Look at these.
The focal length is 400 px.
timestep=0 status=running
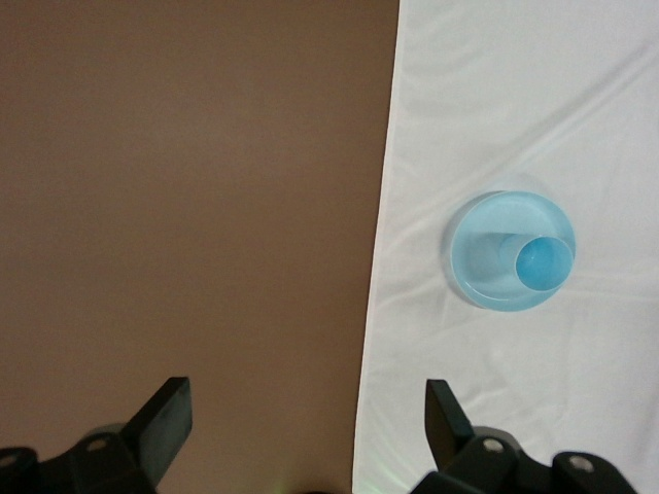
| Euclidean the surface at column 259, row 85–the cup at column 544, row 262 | 47.5 centimetres |
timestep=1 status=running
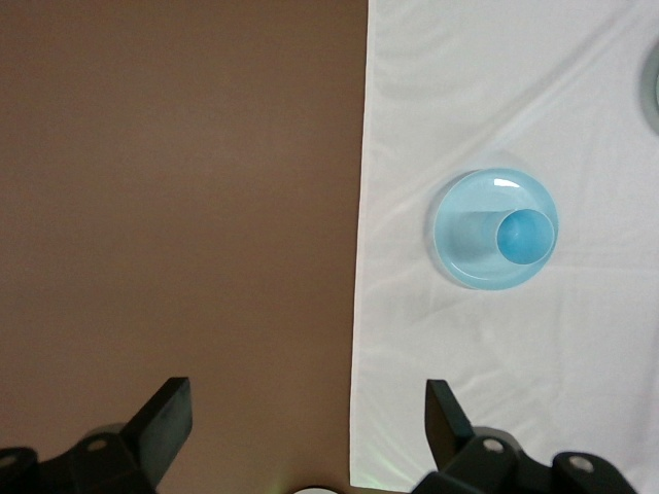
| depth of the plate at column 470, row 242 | 60.0 centimetres |
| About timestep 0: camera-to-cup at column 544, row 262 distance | 55.6 centimetres |
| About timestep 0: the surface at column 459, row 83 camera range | 56.1 centimetres |
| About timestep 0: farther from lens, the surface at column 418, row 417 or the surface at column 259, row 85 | the surface at column 418, row 417 |
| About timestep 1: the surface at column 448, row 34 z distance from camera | 56.0 centimetres |
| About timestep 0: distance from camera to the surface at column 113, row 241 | 62.2 centimetres |
